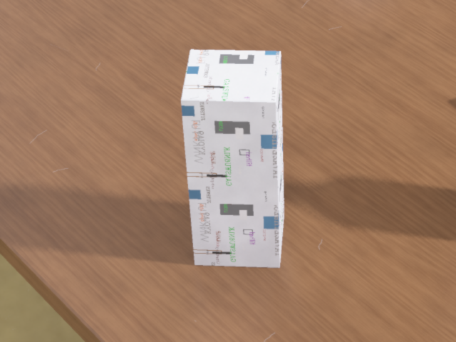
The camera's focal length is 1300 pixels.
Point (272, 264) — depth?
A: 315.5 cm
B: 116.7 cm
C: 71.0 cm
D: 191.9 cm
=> B: 116.7 cm
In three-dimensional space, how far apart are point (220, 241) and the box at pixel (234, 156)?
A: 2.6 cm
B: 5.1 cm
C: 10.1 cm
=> C: 10.1 cm
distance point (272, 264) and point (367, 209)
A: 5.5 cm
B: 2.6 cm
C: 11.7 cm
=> C: 11.7 cm
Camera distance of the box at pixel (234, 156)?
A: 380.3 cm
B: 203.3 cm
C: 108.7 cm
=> C: 108.7 cm
